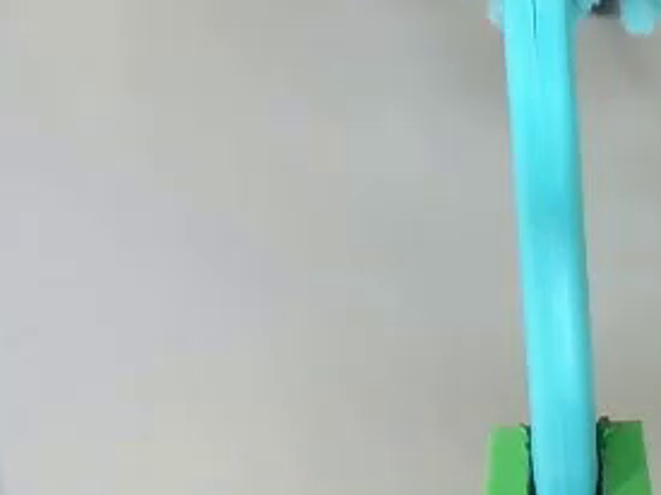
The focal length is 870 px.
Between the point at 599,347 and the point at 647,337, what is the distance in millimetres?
21

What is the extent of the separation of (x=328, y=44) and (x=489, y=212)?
0.113 meters

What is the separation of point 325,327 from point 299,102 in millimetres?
108

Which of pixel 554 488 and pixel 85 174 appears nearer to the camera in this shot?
pixel 554 488

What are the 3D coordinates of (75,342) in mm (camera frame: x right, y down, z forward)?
(-150, 55, 495)

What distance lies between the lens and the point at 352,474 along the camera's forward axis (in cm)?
41.0

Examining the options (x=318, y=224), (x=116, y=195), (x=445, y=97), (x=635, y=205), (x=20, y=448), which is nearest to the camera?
(x=635, y=205)

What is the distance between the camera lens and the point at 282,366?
426 millimetres

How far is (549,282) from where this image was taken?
12.4 centimetres

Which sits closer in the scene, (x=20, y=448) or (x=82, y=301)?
(x=82, y=301)

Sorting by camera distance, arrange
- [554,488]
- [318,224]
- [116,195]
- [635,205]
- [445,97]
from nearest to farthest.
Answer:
[554,488]
[635,205]
[445,97]
[318,224]
[116,195]

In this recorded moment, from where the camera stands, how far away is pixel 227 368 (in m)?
0.442

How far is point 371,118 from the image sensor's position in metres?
0.398

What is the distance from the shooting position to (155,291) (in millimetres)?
463

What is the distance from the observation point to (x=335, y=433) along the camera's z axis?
0.413m

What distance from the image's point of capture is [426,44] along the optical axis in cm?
38.3

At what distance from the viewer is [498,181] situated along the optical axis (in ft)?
1.211

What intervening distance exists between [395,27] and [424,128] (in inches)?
1.95

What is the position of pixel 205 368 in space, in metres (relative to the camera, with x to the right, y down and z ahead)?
(-0.066, 0.062, 0.449)

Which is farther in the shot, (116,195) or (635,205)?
(116,195)

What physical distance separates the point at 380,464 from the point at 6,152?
0.301 metres

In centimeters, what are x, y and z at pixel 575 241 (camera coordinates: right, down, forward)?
(3.6, -0.1, 12.5)

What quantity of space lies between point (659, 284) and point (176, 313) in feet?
0.809
